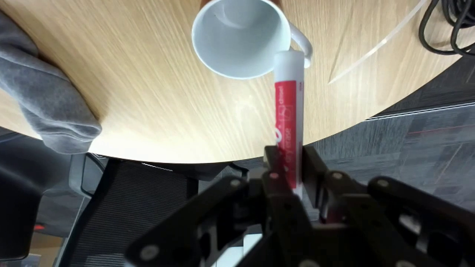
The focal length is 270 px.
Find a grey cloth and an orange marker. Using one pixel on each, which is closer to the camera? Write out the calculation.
Grey cloth: pixel (52, 96), depth ≈ 38.0 cm
Orange marker: pixel (289, 115), depth ≈ 15.2 cm
Comparison: 15.2 < 38.0
Closer: orange marker
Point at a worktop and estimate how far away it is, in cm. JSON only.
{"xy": [167, 104], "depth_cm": 44.0}
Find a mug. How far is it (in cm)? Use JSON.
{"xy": [241, 39], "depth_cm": 32.0}
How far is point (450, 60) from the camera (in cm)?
38.1
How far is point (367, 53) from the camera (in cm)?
36.9
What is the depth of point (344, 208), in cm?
9.8
